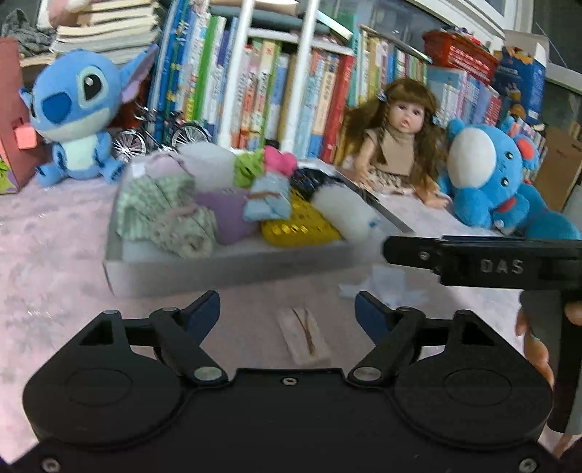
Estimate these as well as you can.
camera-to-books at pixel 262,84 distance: 438 millimetres
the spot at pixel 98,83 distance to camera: 229 millimetres
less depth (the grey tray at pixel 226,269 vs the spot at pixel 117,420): The spot at pixel 117,420
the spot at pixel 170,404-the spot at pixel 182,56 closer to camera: The spot at pixel 170,404
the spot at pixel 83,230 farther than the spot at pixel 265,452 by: 178 millimetres
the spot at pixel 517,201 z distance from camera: 397 millimetres
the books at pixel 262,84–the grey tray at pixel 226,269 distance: 380 millimetres
